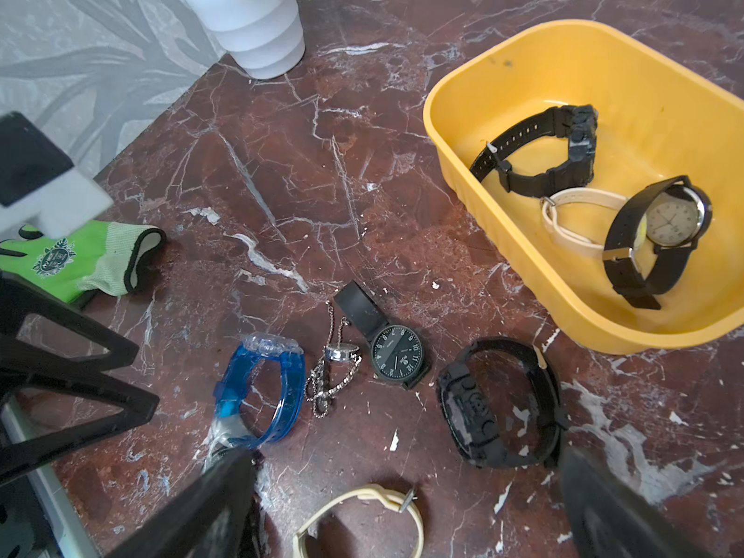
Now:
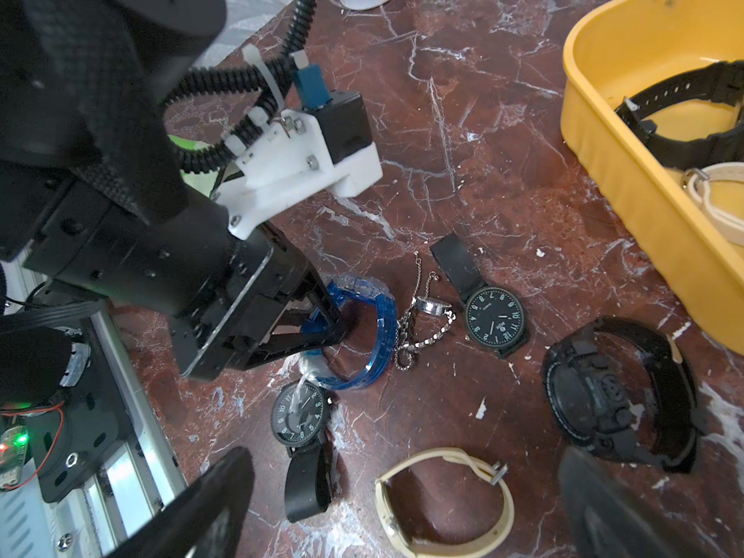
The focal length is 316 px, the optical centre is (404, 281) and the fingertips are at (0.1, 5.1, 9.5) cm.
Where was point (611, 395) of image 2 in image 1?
[478, 411]
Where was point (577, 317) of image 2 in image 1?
[470, 340]
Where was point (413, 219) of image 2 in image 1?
[323, 270]
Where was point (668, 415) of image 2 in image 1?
[545, 416]
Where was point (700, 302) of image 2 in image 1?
[556, 312]
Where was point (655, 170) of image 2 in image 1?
[495, 210]
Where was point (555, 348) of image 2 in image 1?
[441, 375]
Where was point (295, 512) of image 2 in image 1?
out of view
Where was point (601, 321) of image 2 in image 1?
[476, 343]
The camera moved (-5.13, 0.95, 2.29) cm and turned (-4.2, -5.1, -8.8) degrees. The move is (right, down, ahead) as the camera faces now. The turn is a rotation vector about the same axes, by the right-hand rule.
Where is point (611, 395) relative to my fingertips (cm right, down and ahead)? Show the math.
Same point in image 1: (478, 411)
Lens distortion: small
Corrected for the turn = (478, 411) rotated by (4.2, 5.1, 8.8) degrees = (487, 399)
Parallax in x = 487 - 611 = -124 px
Pixels from centre = 487 - 404 = 83 px
Depth = (focal length · move right - pixels from centre · move ahead) / parallax = (316 · (-5.13) - 83 · 2.29) / (-124) = (-1621.08 - 190.07) / (-124) = -1811.15 / (-124) = 14.6 cm
Right of the camera ≈ 9.6 cm
Down from the camera ≈ 4.9 cm
From the fingertips = (right, down, depth) - fingertips = (9.6, 4.9, 14.6) - (0.1, 5.1, 9.5) = (9.5, -0.2, 5.1) cm
Would the fingertips close on that exact spot? no
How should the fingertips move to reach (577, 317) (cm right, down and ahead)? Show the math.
Same point in image 1: (470, 340)
Lens distortion: small
Corrected for the turn = (470, 340) rotated by (4.2, 5.1, 8.8) degrees = (491, 329)
Parallax in x = 491 - 577 = -86 px
Pixels from centre = 491 - 404 = 87 px
Depth = (focal length · move right - pixels from centre · move ahead) / parallax = (316 · (-5.13) - 87 · 2.29) / (-86) = (-1621.08 - 199.23) / (-86) = -1820.31 / (-86) = 21.2 cm
Right of the camera = (x - centre x) · depth / focal length = (577 - 404) · 21.2 / 316 = 11.6 cm
Down from the camera = (y - centre y) · depth / focal length = (317 - 281) · 21.2 / 316 = 2.4 cm
From the fingertips = (right, down, depth) - fingertips = (11.6, 2.4, 21.2) - (0.1, 5.1, 9.5) = (11.5, -2.7, 11.7) cm
Would the fingertips close on that exact spot? no
